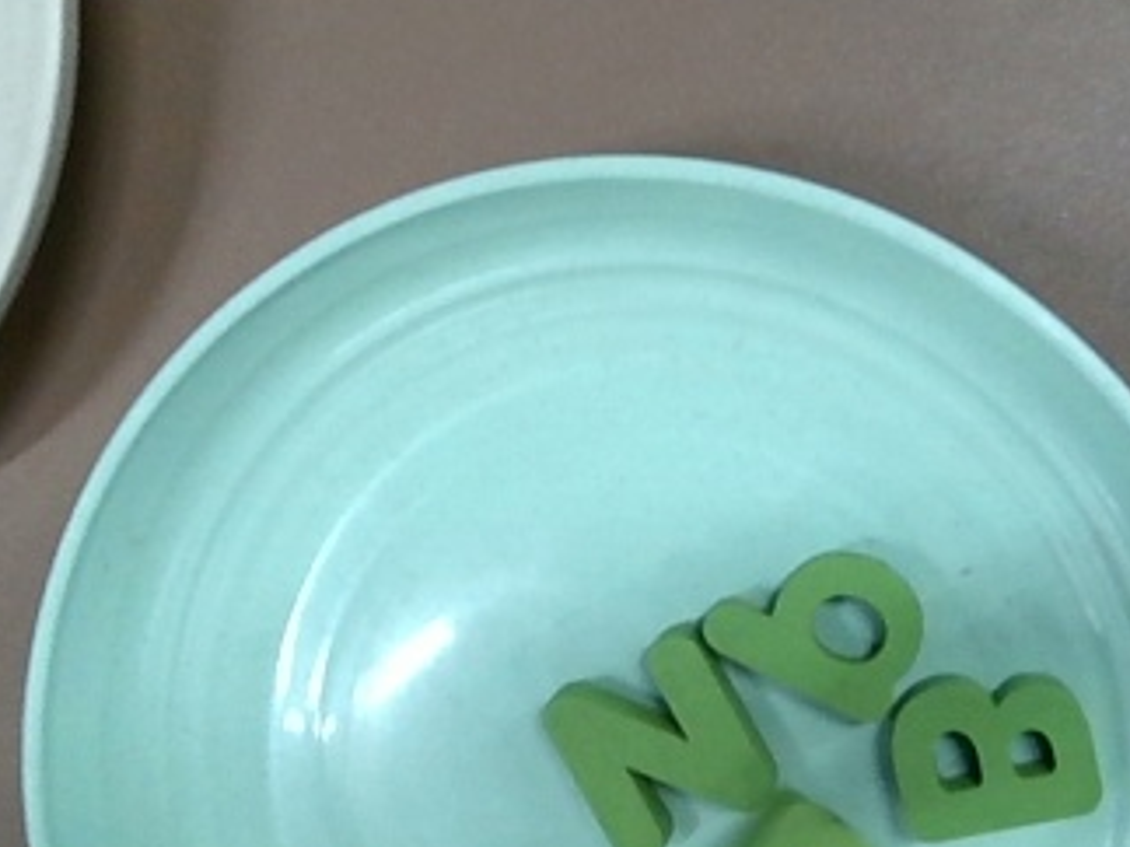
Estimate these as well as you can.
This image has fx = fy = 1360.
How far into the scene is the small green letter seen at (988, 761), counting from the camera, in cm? 21.1 centimetres.
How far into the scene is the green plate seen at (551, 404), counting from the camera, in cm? 22.3 centimetres.
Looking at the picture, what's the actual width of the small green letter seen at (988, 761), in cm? 3.1 centimetres.
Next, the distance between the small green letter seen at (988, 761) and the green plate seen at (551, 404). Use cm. 9.0 centimetres.
